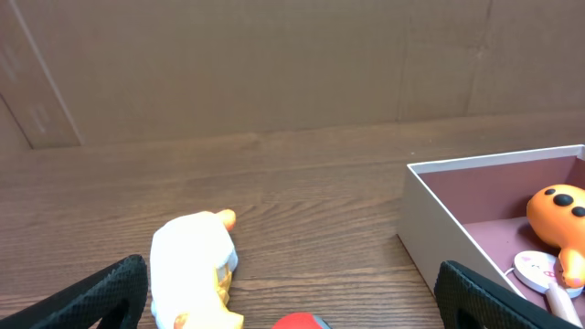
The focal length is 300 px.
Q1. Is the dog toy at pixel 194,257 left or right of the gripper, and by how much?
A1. Left by 83 millimeters

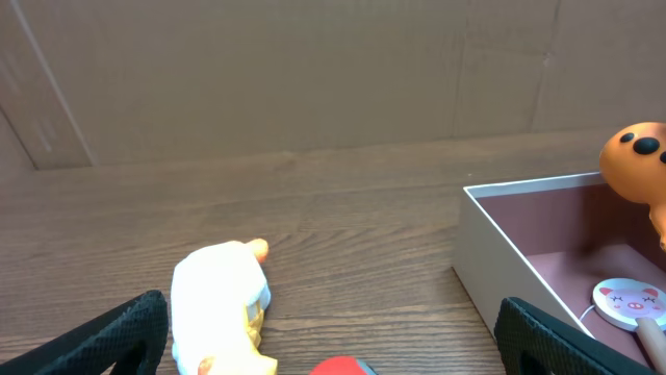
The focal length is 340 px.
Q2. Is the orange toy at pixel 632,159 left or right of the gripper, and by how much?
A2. Right by 218 millimeters

